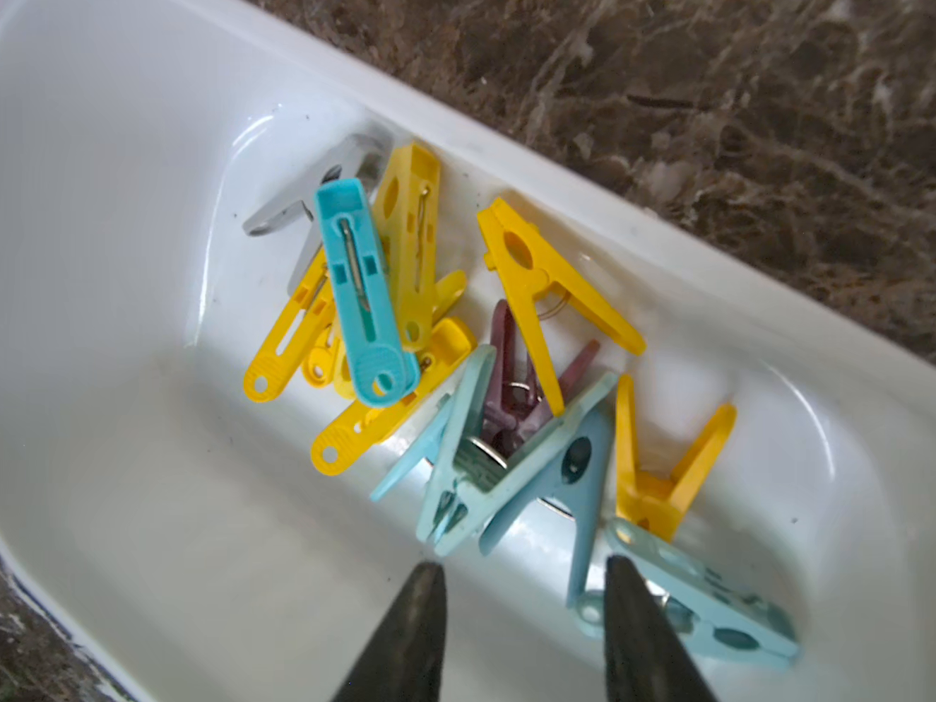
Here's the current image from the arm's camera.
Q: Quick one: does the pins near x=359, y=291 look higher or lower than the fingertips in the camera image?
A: higher
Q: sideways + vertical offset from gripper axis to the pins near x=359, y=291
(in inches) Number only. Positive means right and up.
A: -1.6, 1.6
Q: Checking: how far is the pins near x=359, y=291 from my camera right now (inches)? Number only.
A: 4.6
